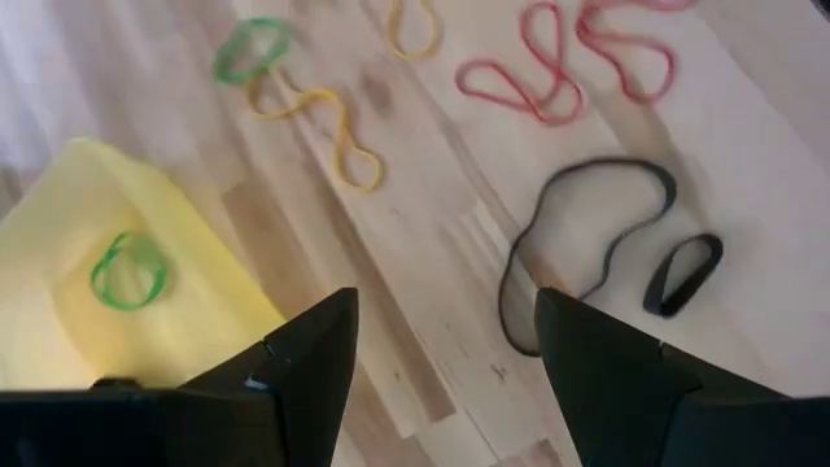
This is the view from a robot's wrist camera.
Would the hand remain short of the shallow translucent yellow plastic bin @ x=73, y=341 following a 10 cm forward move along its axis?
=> yes
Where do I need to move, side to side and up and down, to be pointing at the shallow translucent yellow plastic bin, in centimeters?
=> 31.3 left / 15.5 down
